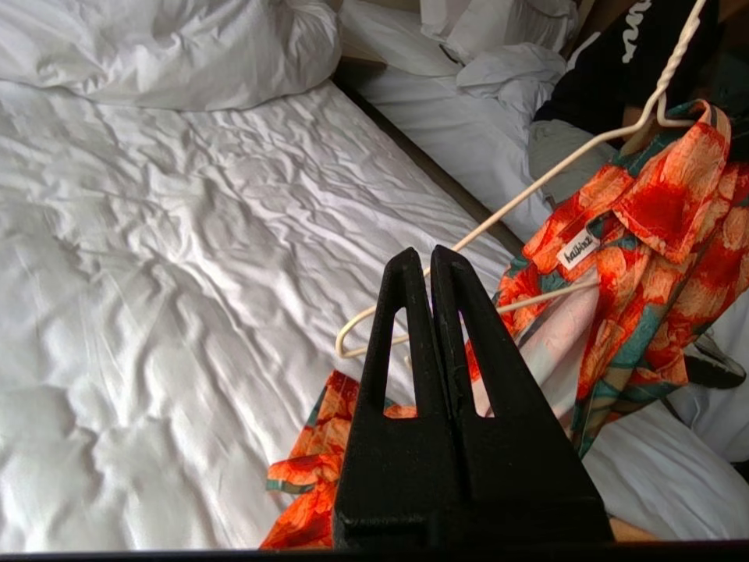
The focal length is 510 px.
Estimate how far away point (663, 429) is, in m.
0.716
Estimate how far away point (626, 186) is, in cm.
32.6
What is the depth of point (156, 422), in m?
0.464
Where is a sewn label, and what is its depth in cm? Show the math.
Position in the image: (583, 244)
Edge pixels: (562, 264), (592, 236)
Size in pixels = sqrt((592 - 562)^2 + (264 - 236)^2) = 41 px
Actual size: about 2.7 cm
Distance = focal length * actual size / size in pixels = 510 * 2.7 / 41 = 33.6 cm
